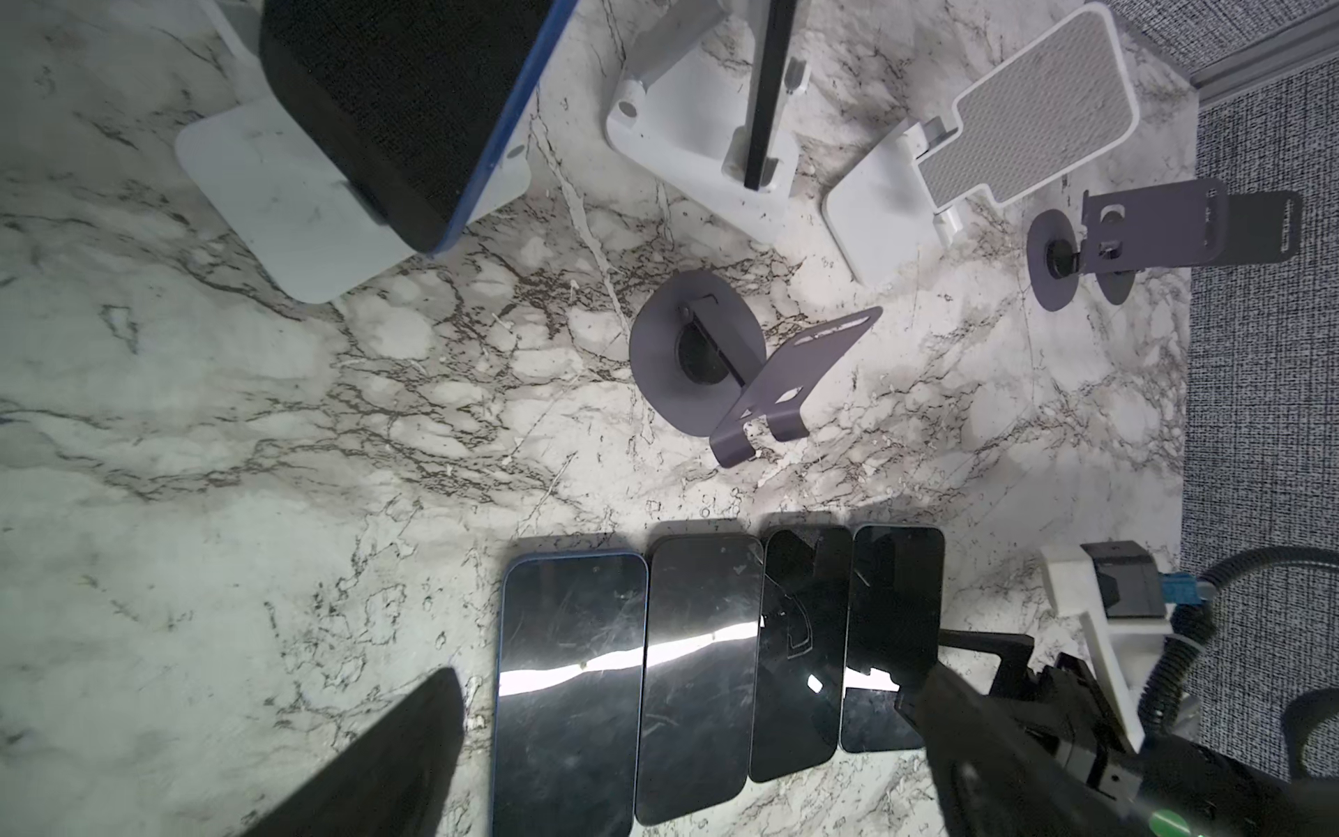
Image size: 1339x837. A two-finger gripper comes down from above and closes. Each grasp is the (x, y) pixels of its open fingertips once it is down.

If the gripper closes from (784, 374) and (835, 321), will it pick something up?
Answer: No

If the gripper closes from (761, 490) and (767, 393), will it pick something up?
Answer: No

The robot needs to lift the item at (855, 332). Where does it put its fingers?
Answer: [[786, 304], [807, 406]]

